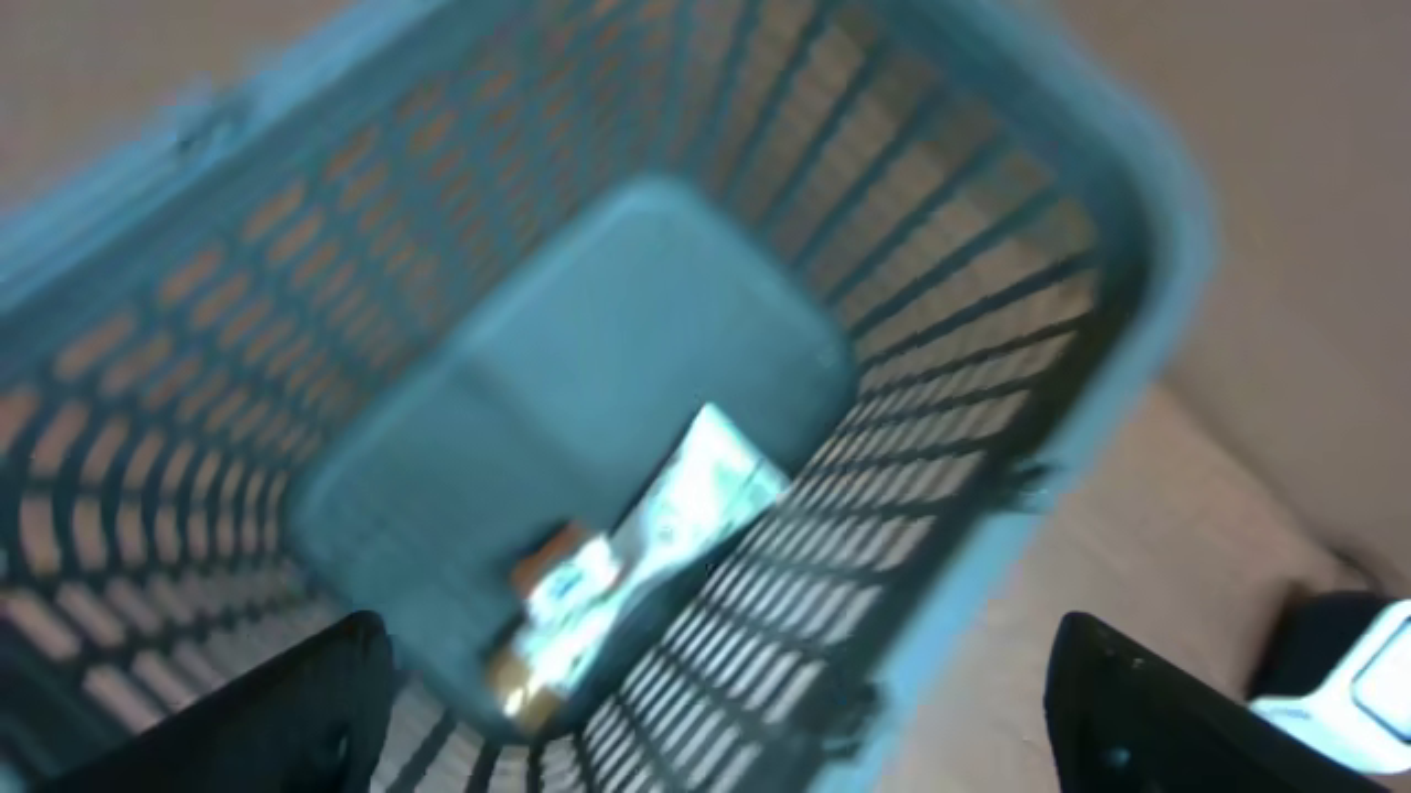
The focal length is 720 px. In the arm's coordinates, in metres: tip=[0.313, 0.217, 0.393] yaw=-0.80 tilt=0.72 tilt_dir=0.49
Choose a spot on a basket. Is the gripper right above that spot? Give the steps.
Basket: pixel (556, 219)
Where the gripper would land: (570, 585)
Gap right in the image ≈ -0.020 m
Gap up in the image ≈ 0.230 m
Image right, in the arm's axes = (cos(yaw), sin(yaw)) = (cos(-0.80), sin(-0.80)) = (0.697, -0.717)
Image up, in the arm's axes = (-sin(yaw), cos(yaw)) = (0.717, 0.697)
Move = gap right × image right + gap up × image up = -0.020 × (0.697, -0.717) + 0.230 × (0.717, 0.697) = (0.151, 0.175) m
Target = tip + move = (0.313, 0.217) + (0.151, 0.175) = (0.464, 0.392) m
Distance to move = √(0.151² + 0.175²) = 0.231 m
Lined up (within 0.02 m)? 0.231 ≥ 0.02, so no
